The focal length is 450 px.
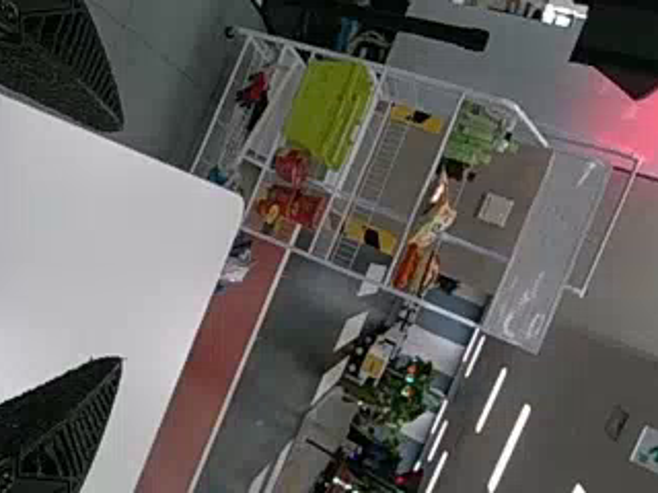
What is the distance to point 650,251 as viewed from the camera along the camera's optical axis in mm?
1937

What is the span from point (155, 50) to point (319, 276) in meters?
3.173

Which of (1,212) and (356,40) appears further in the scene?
(356,40)

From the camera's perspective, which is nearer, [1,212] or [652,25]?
[1,212]

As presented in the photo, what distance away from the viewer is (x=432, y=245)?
1521 millimetres

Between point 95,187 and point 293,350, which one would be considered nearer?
point 95,187

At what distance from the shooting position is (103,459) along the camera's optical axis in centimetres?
52.6

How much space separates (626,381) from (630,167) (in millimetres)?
2668

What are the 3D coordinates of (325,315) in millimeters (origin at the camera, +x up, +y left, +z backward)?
(-819, 48, -5320)

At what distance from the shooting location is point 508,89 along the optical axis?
214.0 centimetres

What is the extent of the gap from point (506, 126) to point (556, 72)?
847mm

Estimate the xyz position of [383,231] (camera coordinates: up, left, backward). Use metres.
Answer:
(0.076, -0.262, -2.209)

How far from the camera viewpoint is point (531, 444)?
533.3 centimetres

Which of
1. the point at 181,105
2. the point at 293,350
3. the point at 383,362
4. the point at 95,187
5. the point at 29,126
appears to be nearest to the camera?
the point at 29,126

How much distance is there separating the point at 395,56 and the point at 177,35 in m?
1.232

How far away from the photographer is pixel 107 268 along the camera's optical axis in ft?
1.326

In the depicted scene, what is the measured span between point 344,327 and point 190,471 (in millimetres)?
3765

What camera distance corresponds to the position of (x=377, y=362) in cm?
916.0

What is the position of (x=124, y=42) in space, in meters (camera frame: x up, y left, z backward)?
(0.600, 0.600, -1.256)

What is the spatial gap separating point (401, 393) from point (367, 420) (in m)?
0.946

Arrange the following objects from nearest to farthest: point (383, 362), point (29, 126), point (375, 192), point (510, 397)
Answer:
point (29, 126)
point (375, 192)
point (510, 397)
point (383, 362)

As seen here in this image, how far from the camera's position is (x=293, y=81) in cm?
199.8

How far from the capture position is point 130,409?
541 mm
